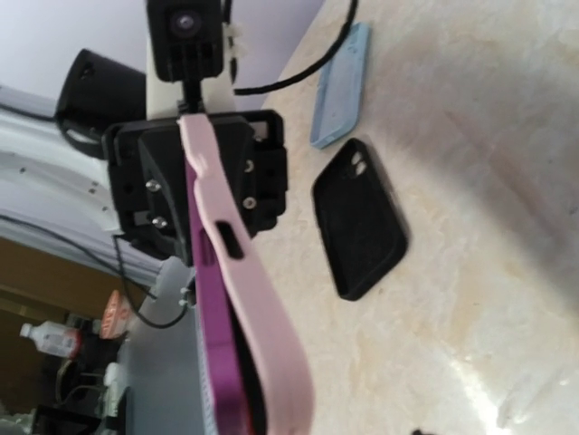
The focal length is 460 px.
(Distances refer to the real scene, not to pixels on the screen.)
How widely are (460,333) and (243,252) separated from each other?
18.9cm

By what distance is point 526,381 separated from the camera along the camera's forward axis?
21.3 cm

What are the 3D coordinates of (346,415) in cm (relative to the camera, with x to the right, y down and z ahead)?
(4.5, 14.4, 32.1)

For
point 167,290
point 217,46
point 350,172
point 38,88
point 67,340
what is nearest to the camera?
point 217,46

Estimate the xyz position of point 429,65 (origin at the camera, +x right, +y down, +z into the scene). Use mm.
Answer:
(126, -132, 382)

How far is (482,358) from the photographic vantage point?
0.797ft

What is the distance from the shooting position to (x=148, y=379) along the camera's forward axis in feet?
2.488

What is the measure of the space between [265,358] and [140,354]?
32.72 inches

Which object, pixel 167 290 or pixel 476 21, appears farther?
pixel 167 290

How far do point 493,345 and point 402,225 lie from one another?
0.127 m

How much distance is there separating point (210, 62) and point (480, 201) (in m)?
0.188

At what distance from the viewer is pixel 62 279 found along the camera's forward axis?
1.674 m

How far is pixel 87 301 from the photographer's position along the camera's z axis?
1.712m

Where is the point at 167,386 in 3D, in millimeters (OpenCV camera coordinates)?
(-176, 254, 661)

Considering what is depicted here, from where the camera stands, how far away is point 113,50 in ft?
2.239

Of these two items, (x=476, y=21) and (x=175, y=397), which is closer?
(x=476, y=21)

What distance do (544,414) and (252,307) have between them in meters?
0.178

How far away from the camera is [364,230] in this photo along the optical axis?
377 millimetres

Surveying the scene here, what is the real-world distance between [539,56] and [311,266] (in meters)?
0.266

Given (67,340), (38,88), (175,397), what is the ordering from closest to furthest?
(175,397), (38,88), (67,340)

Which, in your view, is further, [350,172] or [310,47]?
[310,47]

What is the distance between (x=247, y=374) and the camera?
0.346 ft

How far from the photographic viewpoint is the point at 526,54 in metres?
0.287
